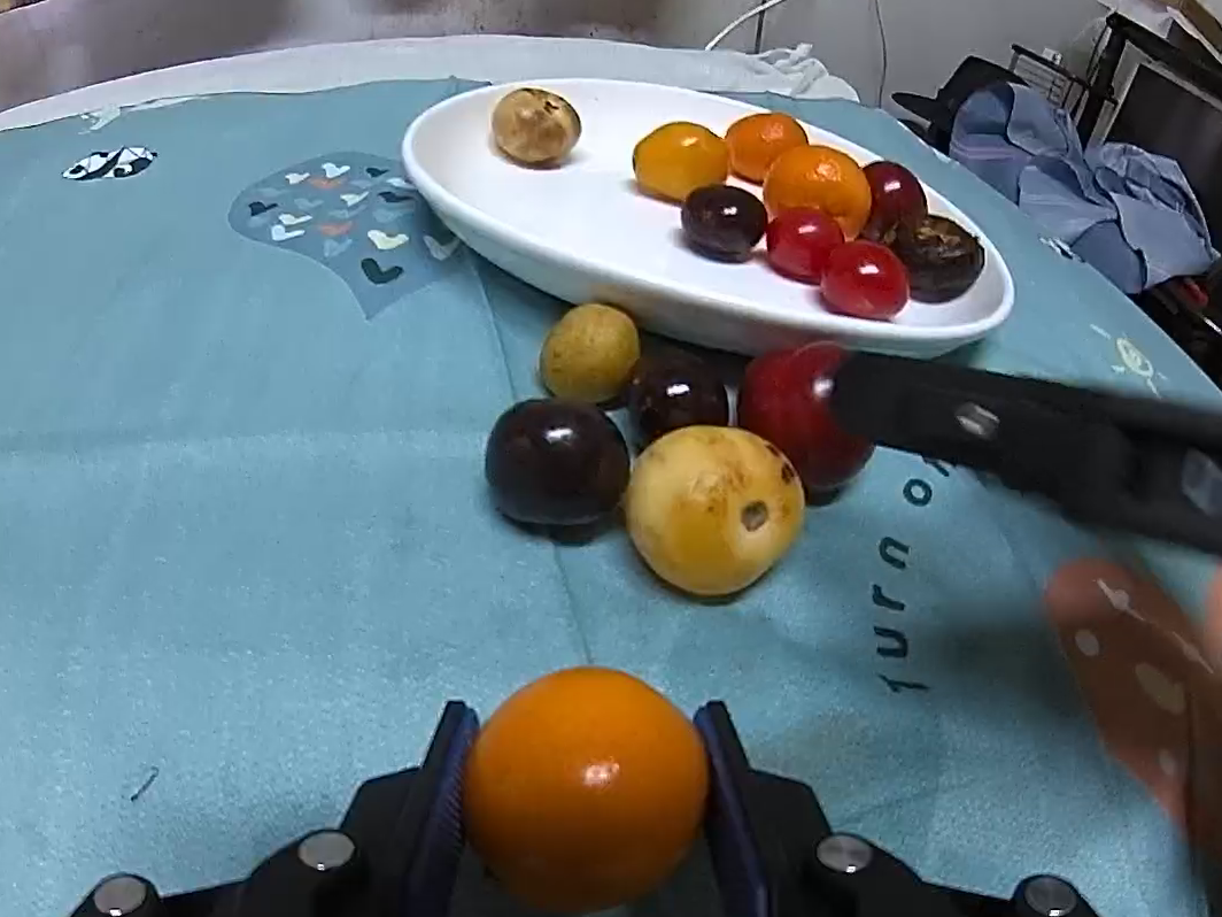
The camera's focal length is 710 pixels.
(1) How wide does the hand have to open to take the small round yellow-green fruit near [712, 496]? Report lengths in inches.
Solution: 1.4 in
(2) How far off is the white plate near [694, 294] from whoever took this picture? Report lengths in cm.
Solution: 17.4 cm
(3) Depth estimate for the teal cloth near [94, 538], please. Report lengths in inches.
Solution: 5.5 in
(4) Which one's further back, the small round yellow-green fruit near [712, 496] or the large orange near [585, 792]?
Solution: the small round yellow-green fruit
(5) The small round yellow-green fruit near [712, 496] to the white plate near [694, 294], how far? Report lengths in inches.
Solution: 2.6 in
